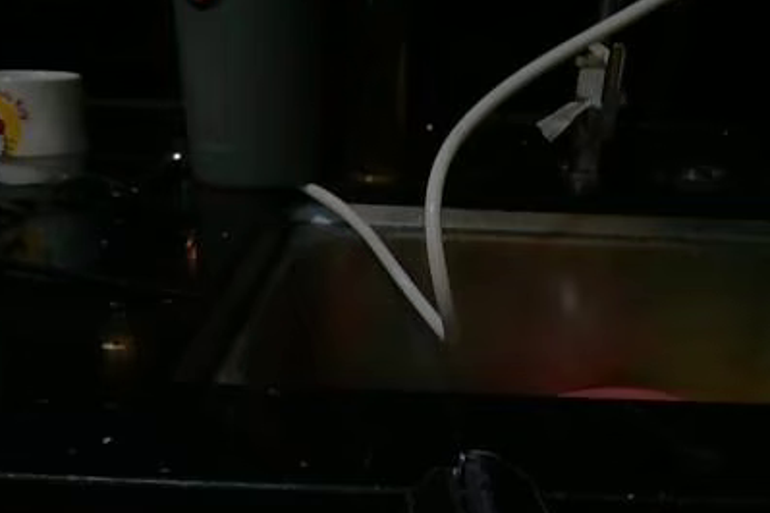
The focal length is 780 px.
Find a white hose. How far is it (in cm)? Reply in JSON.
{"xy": [323, 197], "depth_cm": 67.5}
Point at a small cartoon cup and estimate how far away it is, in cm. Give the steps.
Location: (24, 110)
Edge pixels: (21, 69), (30, 181)
Size in pixels = sqrt((30 - 21)^2 + (181 - 69)^2) = 112 px
Real size ≈ 8.7 cm
Distance from the camera = focal length * real size / size in pixels = 780 * 8.7 / 112 = 60.6 cm
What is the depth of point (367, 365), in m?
0.712
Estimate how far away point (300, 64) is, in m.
0.632
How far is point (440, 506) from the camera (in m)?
0.093
